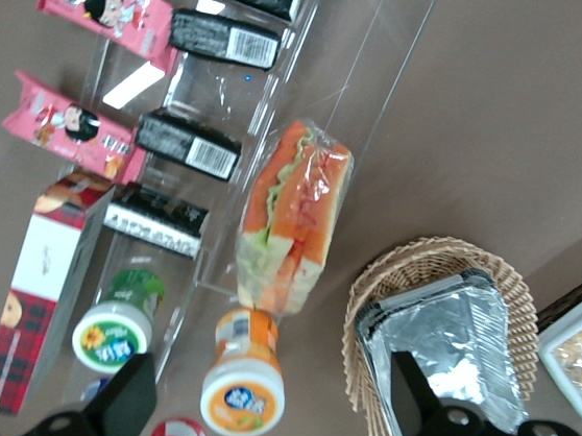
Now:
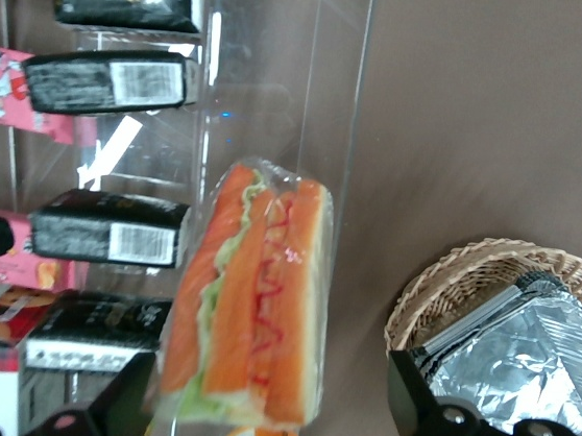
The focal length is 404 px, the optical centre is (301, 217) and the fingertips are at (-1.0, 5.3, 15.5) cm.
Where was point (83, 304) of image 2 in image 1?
[145, 193]
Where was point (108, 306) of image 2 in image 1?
[164, 199]
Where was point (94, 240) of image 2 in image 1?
[179, 146]
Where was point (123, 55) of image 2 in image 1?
[242, 25]
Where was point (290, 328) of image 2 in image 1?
[320, 220]
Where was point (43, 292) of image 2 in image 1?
[102, 180]
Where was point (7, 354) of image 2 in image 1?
[78, 215]
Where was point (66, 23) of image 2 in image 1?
out of view
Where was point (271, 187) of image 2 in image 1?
[317, 142]
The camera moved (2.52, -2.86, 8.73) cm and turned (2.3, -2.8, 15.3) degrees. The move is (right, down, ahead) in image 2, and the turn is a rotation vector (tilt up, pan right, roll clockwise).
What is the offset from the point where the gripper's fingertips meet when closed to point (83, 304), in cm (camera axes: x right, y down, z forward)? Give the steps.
Same point in image 1: (145, 193)
Lens distortion: small
Without the rotation = (145, 193) rotated by (-2.3, 2.8, -15.3) degrees = (168, 248)
Disparity in x = 168 - 83 = 85 px
Pixels from centre = 168 - 301 = -133 px
Depth = (focal length * move right - pixels from centre * move ahead) / disparity = (404 * 2.52 - (-133) * 8.73) / 85 = (1018.08 - (-1161.09)) / 85 = 2179.17 / 85 = 25.6 cm
Right of the camera: about -14.0 cm
Down from the camera: about 5.6 cm
Offset = (right, down, depth) - fingertips = (-14.0, 5.6, 25.6) - (-1.0, 5.3, 15.5) = (-13.0, 0.3, 10.1) cm
Between the fingers? no
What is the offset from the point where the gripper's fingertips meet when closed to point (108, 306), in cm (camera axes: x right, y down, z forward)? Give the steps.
Same point in image 1: (164, 199)
Lens distortion: small
Without the rotation = (164, 199) rotated by (-2.3, 2.8, -15.3) degrees = (188, 249)
Disparity in x = 188 - 108 = 80 px
Pixels from centre = 188 - 301 = -113 px
Depth = (focal length * move right - pixels from centre * move ahead) / disparity = (404 * 2.52 - (-113) * 8.73) / 80 = (1018.08 - (-986.49)) / 80 = 2004.57 / 80 = 25.1 cm
Right of the camera = (x - centre x) * depth / focal length = (108 - 301) * 25.1 / 404 = -12.0 cm
Down from the camera = (y - centre y) * depth / focal length = (306 - 217) * 25.1 / 404 = 5.5 cm
Offset = (right, down, depth) - fingertips = (-12.0, 5.5, 25.1) - (-1.0, 5.3, 15.5) = (-11.0, 0.2, 9.6) cm
Between the fingers? no
